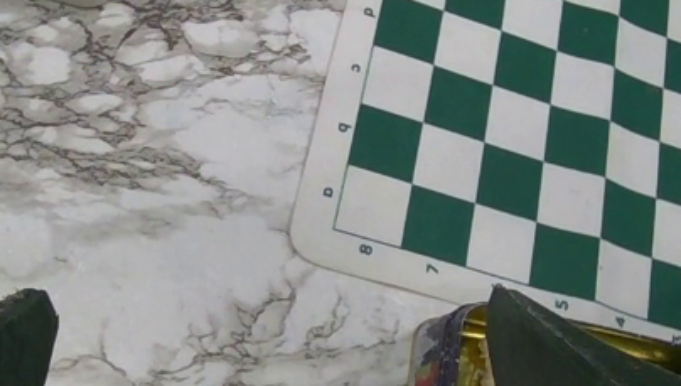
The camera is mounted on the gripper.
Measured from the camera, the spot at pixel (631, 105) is 44.9 cm away.
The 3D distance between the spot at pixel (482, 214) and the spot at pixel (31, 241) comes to 23.2 cm.
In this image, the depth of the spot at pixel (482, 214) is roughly 40.0 cm.
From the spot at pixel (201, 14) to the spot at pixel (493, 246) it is 20.0 cm.
